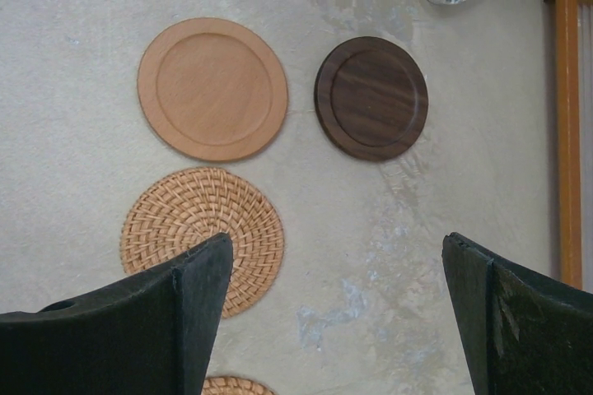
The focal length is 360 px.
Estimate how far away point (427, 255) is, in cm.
28.9
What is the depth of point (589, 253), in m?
0.35
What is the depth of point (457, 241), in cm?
13.4
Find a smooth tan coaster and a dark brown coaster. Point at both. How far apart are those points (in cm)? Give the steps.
Smooth tan coaster: at (212, 77), depth ≈ 22.4 cm
Dark brown coaster: at (371, 100), depth ≈ 26.0 cm
Gap in the image plane ≈ 10.4 cm
Depth gap = 26.0 − 22.4 = 3.6 cm
Distance = √(gap in the image plane² + depth gap²) = √(10.4² + 3.6²) = 11.0 cm
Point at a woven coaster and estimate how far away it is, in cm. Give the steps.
Location: (202, 202)
Edges: (135, 203), (278, 268)
Size in the image = √((278 − 135)² + (268 − 203)²) = 157 px
Physical size ≈ 9.8 cm
Distance = focal length × physical size ÷ size in the image = 360 × 9.8 ÷ 157 = 22.5 cm
